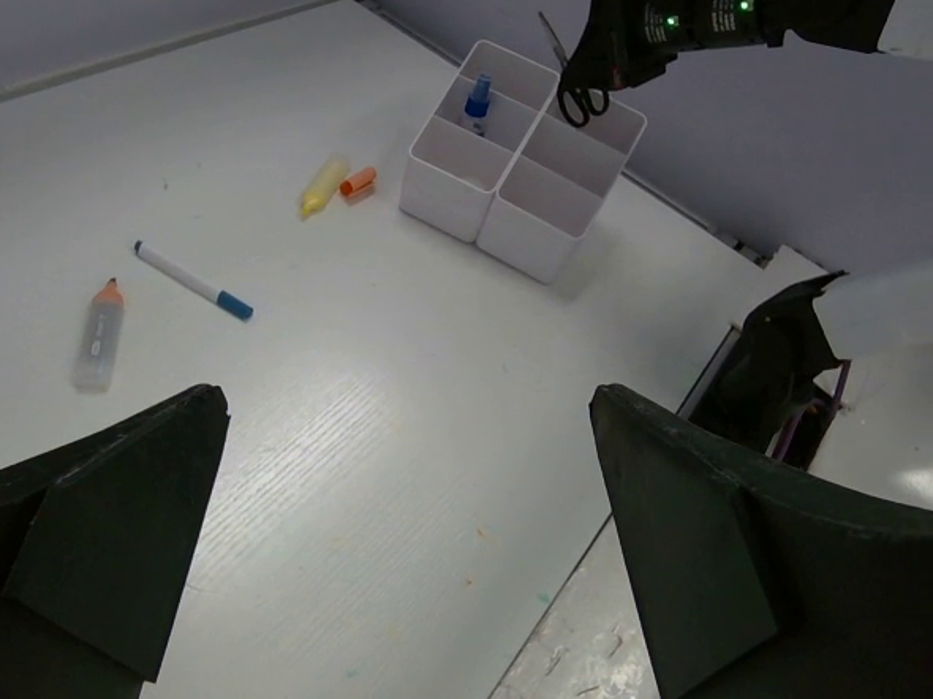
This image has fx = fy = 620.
how far ahead along the gripper direction is the blue-and-white pen 0.265 m
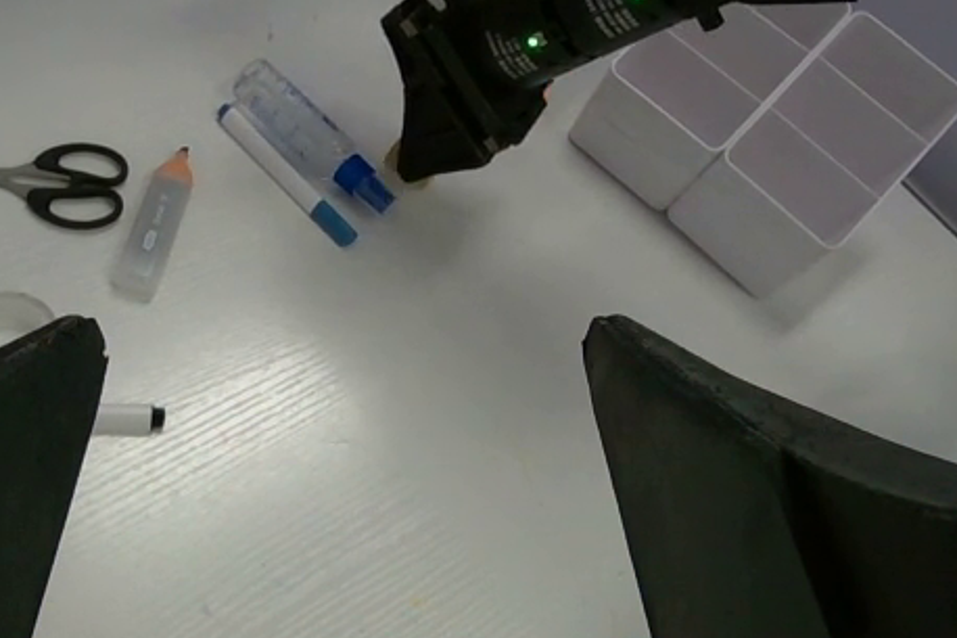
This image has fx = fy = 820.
how far ahead along the gripper direction is the scissors 0.231 m
